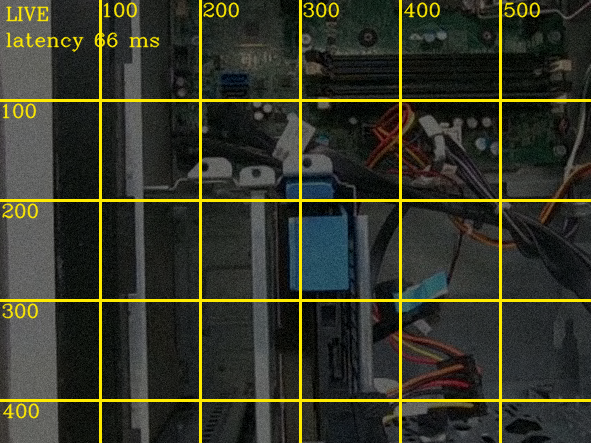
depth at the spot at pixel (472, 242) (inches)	13.8
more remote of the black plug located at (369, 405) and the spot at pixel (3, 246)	spot at pixel (3, 246)
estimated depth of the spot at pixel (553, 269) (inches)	10.5
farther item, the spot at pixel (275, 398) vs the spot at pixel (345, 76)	spot at pixel (345, 76)
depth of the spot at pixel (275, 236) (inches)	7.9
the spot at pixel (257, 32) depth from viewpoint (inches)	13.1
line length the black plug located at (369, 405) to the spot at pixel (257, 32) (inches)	9.8
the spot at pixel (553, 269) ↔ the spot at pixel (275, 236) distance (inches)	6.0
